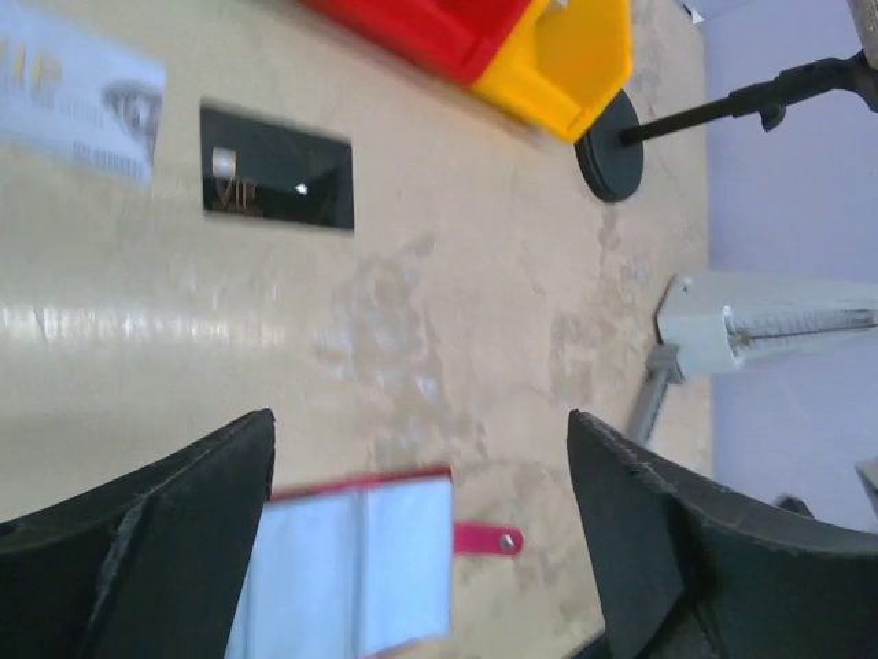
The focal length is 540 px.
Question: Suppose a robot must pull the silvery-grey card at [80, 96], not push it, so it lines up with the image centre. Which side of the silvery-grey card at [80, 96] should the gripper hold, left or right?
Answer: right

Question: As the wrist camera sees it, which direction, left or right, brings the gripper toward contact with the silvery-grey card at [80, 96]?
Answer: left

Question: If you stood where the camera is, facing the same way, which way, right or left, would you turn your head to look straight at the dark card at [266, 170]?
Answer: left

